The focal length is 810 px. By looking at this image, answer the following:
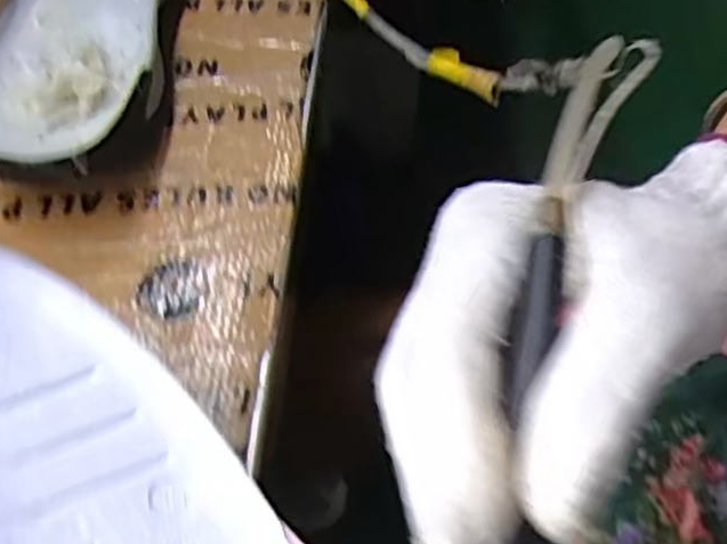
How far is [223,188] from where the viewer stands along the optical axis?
42.6 centimetres

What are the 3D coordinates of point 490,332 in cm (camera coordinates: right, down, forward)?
(3.2, 1.5, 20.4)

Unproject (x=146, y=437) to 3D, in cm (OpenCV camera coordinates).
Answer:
(-7.1, 5.4, 27.6)

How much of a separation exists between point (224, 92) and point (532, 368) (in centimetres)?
31.0

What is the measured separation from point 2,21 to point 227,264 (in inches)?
7.51

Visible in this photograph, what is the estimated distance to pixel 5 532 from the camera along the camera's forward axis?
0.765 ft

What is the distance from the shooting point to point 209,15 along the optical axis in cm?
48.7

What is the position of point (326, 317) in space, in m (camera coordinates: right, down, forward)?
(-0.026, 0.033, 0.598)

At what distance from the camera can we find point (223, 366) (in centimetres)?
37.6

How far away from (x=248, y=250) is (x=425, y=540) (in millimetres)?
237

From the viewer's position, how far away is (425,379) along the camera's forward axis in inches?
8.27

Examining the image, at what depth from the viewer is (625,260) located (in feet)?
0.679

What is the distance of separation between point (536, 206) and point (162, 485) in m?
0.148

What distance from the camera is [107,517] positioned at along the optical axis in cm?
25.1

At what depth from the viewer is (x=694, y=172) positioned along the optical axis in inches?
9.68

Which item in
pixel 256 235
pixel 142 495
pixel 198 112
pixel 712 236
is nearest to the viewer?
pixel 712 236

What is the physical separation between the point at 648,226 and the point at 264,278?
0.741 ft

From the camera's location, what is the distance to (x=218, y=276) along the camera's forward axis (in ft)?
1.317

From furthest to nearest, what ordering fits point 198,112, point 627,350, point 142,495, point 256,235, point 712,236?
point 198,112 > point 256,235 > point 142,495 > point 712,236 > point 627,350

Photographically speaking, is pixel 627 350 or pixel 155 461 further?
pixel 155 461

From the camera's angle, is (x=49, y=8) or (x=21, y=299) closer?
(x=21, y=299)

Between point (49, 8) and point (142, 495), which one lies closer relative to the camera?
point (142, 495)

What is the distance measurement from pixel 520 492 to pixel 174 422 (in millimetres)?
138
